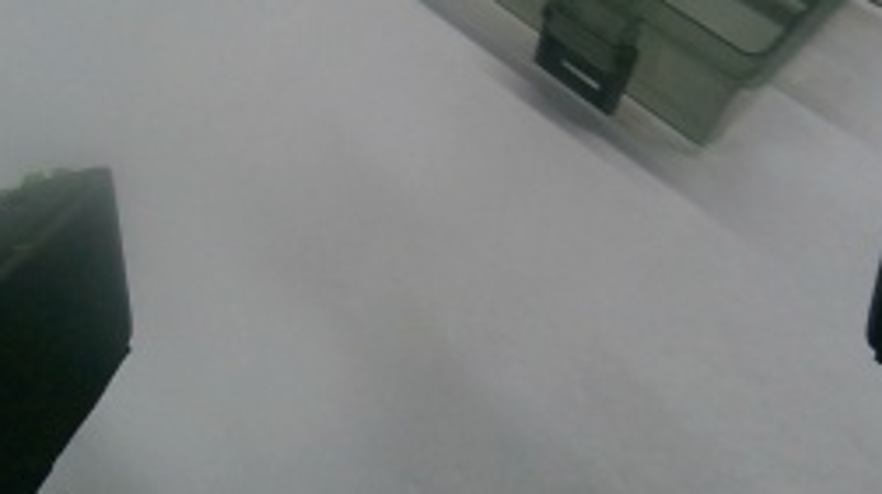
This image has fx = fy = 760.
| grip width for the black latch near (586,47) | 1.0 inches. |
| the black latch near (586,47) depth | 7.5 inches. |
